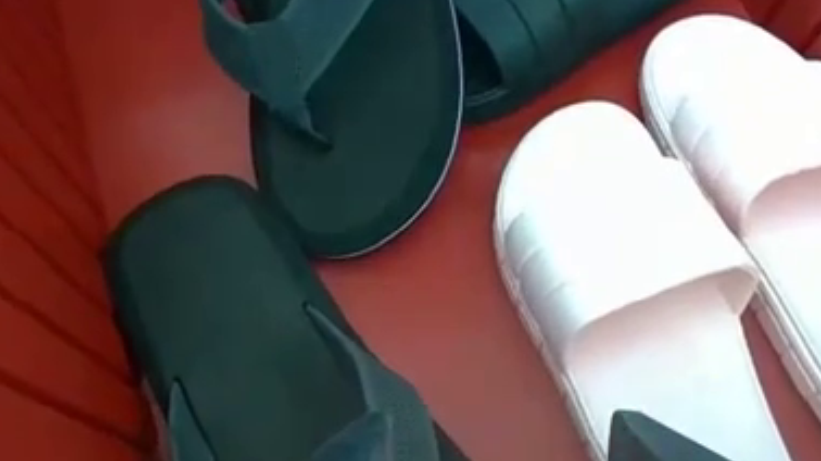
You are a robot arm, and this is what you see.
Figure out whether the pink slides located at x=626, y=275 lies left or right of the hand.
right
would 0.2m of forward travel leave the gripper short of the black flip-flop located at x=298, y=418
No
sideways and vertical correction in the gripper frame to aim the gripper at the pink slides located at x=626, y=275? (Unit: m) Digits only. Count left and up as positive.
[-0.066, -0.034]
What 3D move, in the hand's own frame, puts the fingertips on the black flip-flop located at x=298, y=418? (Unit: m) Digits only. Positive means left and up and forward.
[+0.073, -0.092, +0.169]
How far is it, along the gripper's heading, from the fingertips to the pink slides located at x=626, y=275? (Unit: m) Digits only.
0.189
